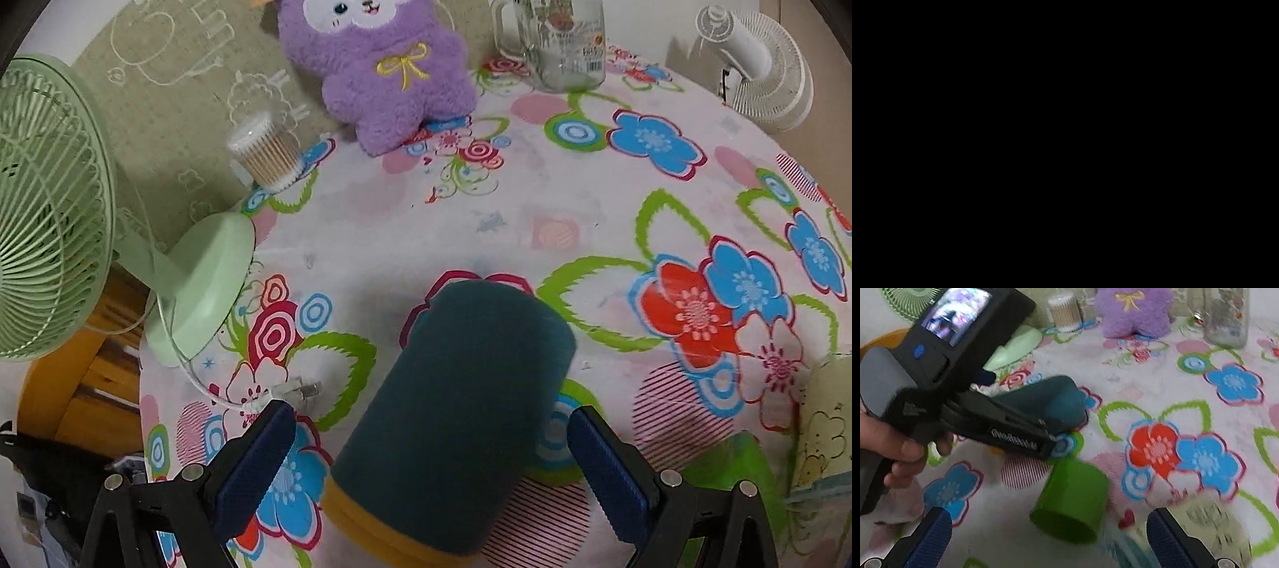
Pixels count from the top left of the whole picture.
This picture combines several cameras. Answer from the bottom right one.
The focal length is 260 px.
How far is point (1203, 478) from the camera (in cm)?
19.5
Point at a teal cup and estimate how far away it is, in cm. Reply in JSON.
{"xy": [1057, 404], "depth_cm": 26.3}
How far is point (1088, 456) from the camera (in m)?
0.255
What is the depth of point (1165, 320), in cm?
36.9
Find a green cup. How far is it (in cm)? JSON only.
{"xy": [1071, 503], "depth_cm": 16.8}
